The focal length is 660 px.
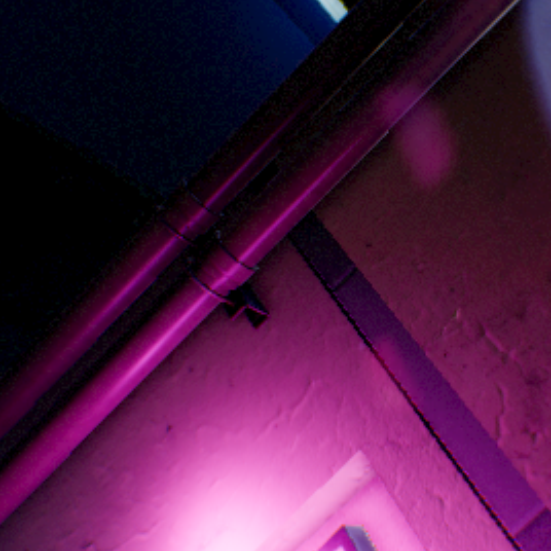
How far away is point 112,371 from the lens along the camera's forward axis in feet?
9.93

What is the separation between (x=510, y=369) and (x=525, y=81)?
1242 mm

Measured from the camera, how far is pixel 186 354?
10.9 feet

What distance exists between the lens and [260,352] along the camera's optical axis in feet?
9.92

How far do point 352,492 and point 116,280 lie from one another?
1.45 meters

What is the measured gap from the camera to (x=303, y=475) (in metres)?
2.66

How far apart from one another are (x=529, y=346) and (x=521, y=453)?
1.24ft

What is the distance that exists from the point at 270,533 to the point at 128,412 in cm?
107

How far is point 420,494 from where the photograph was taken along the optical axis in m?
2.32

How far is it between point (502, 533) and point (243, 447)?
119 centimetres

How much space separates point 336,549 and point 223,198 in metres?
1.59

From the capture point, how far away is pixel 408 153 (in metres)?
2.89

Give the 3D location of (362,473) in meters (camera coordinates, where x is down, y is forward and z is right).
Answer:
(0.82, 2.69, 0.38)

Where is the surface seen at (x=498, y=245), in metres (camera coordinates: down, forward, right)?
(-0.12, 2.46, 0.88)

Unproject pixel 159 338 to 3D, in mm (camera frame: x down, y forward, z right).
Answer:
(267, 2966, -465)

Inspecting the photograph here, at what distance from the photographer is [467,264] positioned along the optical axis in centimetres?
252

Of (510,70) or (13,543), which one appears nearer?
(510,70)

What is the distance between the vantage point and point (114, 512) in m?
3.23

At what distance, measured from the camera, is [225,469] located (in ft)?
9.57
